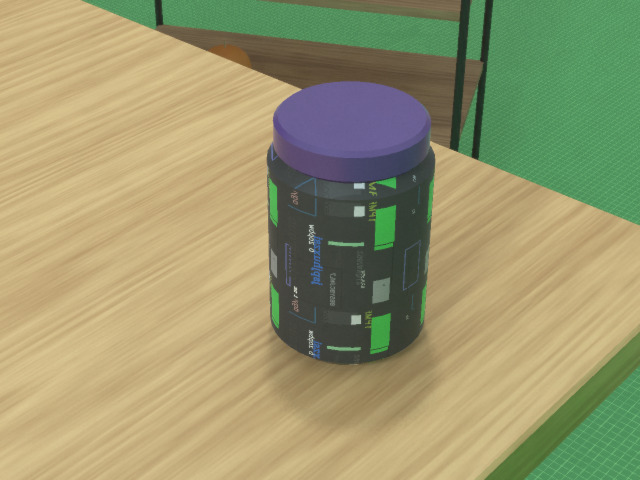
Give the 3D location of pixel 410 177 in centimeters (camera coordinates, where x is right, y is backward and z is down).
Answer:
(3.7, -48.9, -2.6)

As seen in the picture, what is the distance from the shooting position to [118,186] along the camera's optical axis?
66.3cm

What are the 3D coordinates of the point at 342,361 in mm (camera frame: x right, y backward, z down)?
(10, -526, 54)

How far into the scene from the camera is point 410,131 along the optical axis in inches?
19.14

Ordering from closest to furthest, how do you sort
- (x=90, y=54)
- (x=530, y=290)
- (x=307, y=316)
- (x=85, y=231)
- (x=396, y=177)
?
(x=396, y=177) → (x=307, y=316) → (x=530, y=290) → (x=85, y=231) → (x=90, y=54)

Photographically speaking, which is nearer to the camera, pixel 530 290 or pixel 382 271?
pixel 382 271

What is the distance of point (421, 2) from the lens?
58.64 inches

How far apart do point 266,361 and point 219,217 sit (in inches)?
4.89

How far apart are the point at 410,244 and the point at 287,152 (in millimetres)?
67

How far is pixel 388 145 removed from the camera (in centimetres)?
47.6

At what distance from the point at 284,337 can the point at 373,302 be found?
0.05m

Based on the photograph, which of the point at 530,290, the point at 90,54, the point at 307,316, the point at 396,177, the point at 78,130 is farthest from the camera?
the point at 90,54

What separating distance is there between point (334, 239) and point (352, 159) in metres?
0.04

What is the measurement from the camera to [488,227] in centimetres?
63.0

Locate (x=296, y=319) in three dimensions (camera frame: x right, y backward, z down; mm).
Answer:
(-10, -524, 35)

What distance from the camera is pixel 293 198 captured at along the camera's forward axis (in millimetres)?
490

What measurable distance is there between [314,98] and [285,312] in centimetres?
9.6

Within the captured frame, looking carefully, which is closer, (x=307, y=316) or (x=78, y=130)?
(x=307, y=316)

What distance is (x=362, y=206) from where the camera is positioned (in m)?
0.48

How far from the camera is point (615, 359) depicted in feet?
1.80

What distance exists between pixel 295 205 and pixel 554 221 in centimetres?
19.9

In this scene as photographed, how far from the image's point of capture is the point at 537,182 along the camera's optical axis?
1910mm
